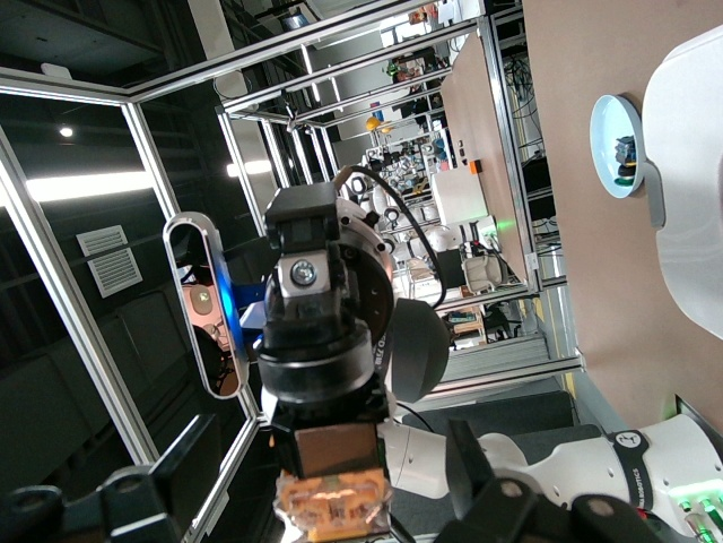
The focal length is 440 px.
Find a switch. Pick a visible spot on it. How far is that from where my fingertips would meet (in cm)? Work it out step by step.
Where the fingertips would meet: at (335, 432), depth ~ 16.4 cm
Switch: at (333, 505), depth ~ 16.0 cm
Forward = object depth - fingertip depth = 16.0 - 16.4 = -0.4 cm
Right of the fingertips ~ 0.0 cm
Down from the fingertips ~ 2.5 cm
Distance = sqrt(forward**2 + right**2 + down**2) = sqrt((-0.4)**2 + 0.0**2 + 2.5**2) = 2.5 cm
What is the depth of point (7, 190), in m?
0.893
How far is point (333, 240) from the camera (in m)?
0.175
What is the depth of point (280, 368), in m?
0.162
